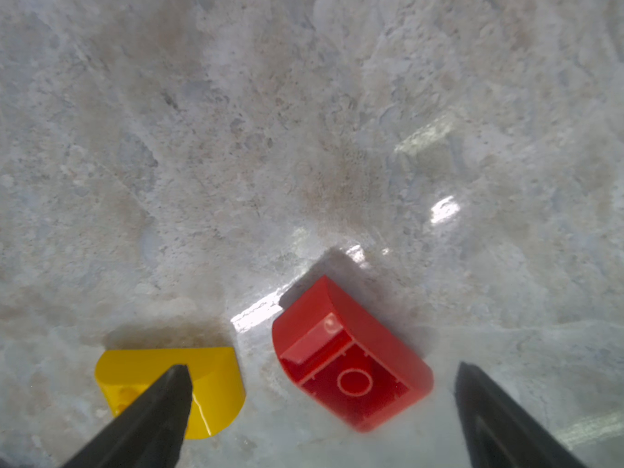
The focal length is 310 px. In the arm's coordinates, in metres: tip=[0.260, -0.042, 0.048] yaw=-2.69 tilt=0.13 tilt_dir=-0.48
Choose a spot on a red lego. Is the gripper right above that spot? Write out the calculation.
Red lego: at (345, 360)
Where the gripper would land: (325, 339)
Error right in the picture ≈ 0.007 m
Error up in the picture ≈ -0.011 m
Picture right, in the arm's axes = (cos(yaw), sin(yaw)) = (cos(-2.69), sin(-2.69)) = (-0.900, -0.436)
Picture up, in the arm's axes = (-sin(yaw), cos(yaw)) = (0.436, -0.900)
Move = error right × picture right + error up × picture up = 0.007 × (-0.900, -0.436) + (-0.011) × (0.436, -0.900) = (-0.011, 0.007) m
Target = tip + move = (0.260, -0.042) + (-0.011, 0.007) = (0.249, -0.035) m
Length of the move = √((-0.011)² + 0.007²) = 0.013 m
Lined up (within 0.02 m)? 0.013 < 0.02, so yes
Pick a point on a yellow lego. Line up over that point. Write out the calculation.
Yellow lego: at (127, 369)
Where the gripper would land: (325, 339)
Error right in the picture ≈ -0.087 m
Error up in the picture ≈ -0.031 m
Picture right, in the arm's axes = (cos(yaw), sin(yaw)) = (cos(-2.69), sin(-2.69)) = (-0.900, -0.436)
Picture up, in the arm's axes = (-sin(yaw), cos(yaw)) = (0.436, -0.900)
Move = error right × picture right + error up × picture up = -0.087 × (-0.900, -0.436) + (-0.031) × (0.436, -0.900) = (0.065, 0.066) m
Target = tip + move = (0.260, -0.042) + (0.065, 0.066) = (0.325, 0.024) m
Length of the move = √(0.065² + 0.066²) = 0.093 m
Already lined up (within 0.02 m)? 0.093 ≥ 0.02, so no
